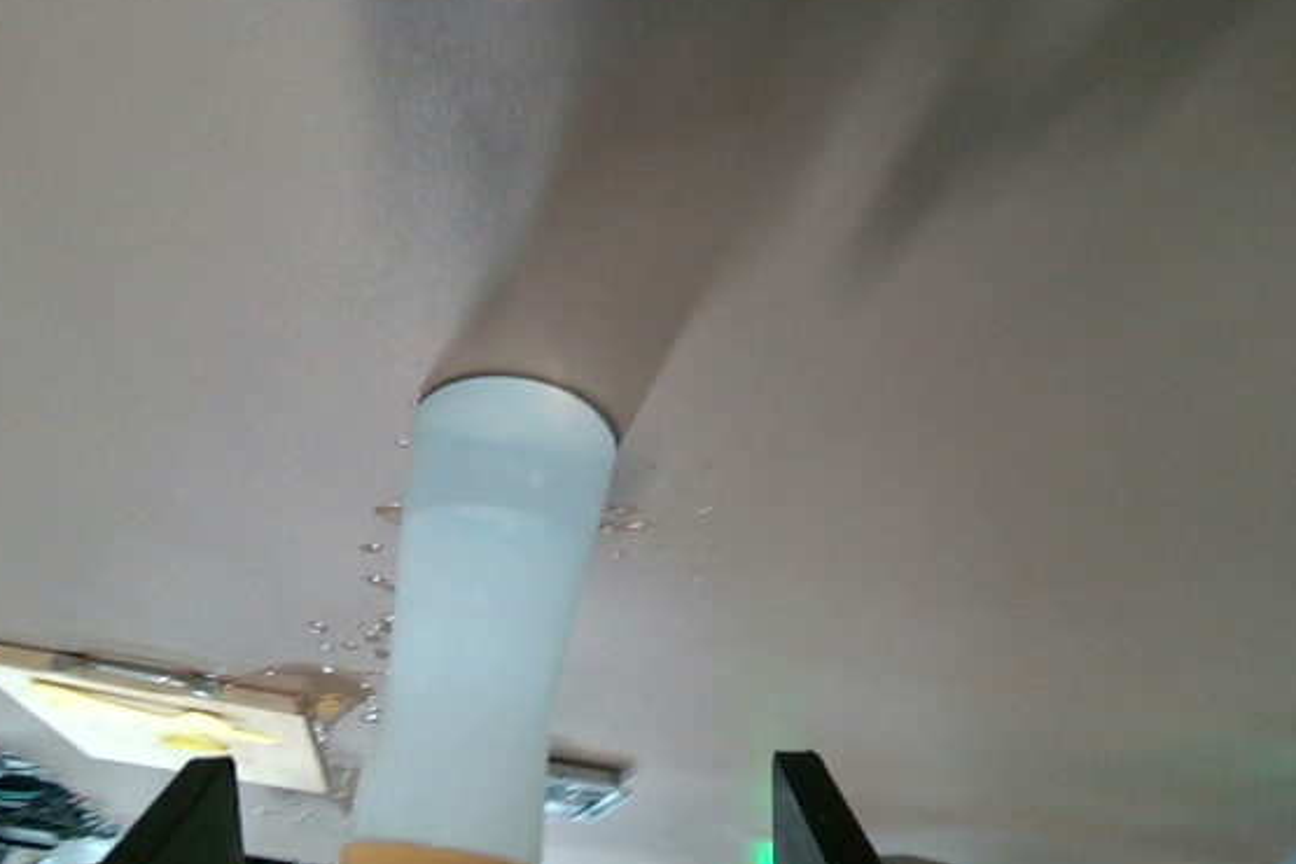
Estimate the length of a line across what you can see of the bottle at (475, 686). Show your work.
Physical size ≈ 4.9 cm
Edges: (389, 672), (555, 700)
Size in pixels = √((555 - 389)² + (700 - 672)²) = 168 px
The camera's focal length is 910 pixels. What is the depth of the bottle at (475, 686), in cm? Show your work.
Depth = focal length × physical size / size in pixels = 910 × 4.9 / 168 = 26.5 cm
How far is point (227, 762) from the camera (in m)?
0.145
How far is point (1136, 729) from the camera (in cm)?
52.3
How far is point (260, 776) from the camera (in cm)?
89.8
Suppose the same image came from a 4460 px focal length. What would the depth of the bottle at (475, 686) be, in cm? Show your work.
Depth = focal length × physical size / size in pixels = 4460 × 4.9 / 168 = 130.1 cm
